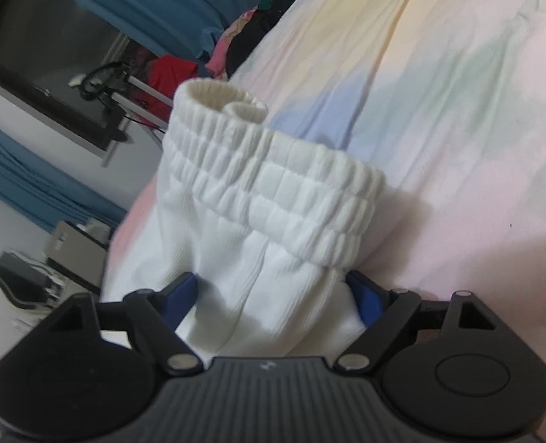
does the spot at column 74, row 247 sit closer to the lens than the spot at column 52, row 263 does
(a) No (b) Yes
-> a
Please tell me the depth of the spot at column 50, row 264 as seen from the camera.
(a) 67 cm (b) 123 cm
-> b
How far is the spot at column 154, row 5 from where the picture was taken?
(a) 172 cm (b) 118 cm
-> b
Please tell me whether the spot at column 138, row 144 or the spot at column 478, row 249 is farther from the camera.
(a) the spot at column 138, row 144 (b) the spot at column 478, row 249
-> a
